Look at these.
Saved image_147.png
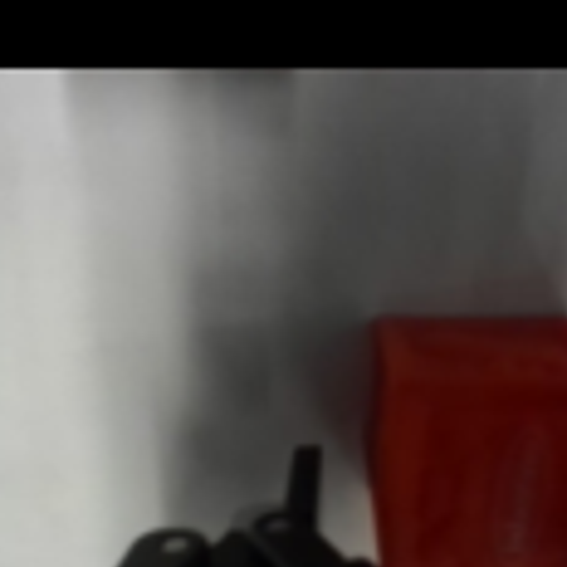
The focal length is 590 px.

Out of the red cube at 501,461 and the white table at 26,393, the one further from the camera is the white table.
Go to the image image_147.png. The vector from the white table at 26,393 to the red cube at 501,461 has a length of 0.132 metres.
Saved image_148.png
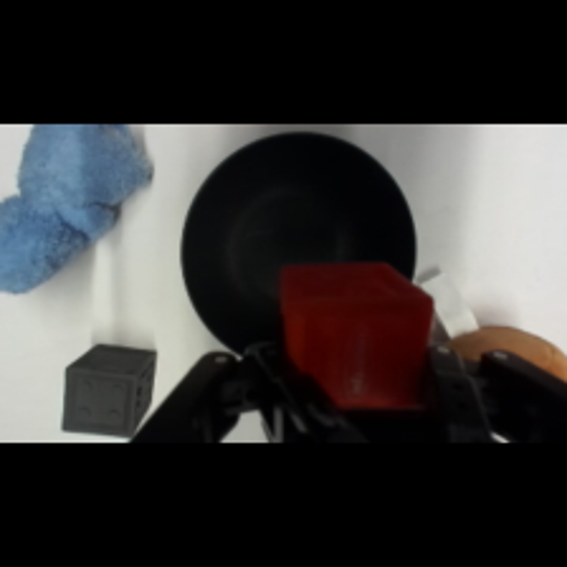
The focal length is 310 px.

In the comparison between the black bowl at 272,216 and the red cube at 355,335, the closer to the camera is the red cube.
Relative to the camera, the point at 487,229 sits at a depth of 0.302 metres.
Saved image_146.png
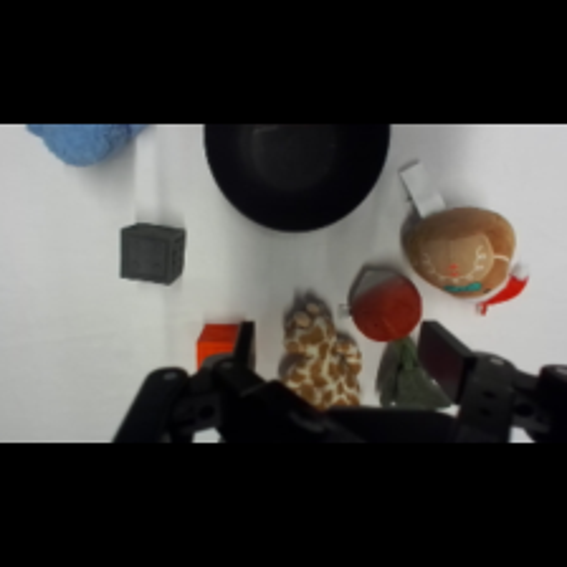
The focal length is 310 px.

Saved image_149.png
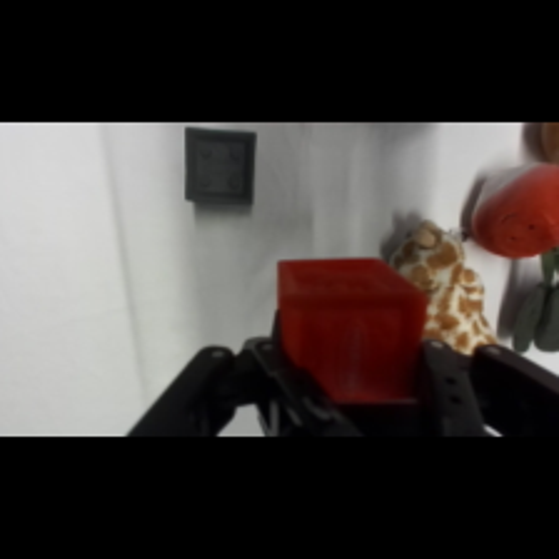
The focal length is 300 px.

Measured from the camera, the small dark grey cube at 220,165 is 0.243 metres away.
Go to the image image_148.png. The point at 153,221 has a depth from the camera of 0.277 metres.
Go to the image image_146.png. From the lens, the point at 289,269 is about 0.390 metres away.
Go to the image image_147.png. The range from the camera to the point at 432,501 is 0.110 metres.
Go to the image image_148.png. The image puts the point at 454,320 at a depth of 0.281 metres.
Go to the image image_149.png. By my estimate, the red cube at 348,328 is 0.112 metres from the camera.
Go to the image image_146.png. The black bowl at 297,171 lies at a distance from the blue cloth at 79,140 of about 0.215 metres.
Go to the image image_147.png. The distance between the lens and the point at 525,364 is 0.118 metres.
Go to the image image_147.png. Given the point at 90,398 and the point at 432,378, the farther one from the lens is the point at 90,398.
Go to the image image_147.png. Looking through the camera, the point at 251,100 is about 0.156 metres away.
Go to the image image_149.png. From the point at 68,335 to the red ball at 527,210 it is 0.448 metres.
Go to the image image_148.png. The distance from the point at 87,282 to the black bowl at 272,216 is 0.179 metres.
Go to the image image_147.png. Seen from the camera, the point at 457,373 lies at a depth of 0.114 metres.
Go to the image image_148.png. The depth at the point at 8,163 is 0.260 metres.
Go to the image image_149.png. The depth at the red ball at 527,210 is 0.248 metres.
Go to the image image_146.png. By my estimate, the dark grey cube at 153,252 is 0.331 metres from the camera.
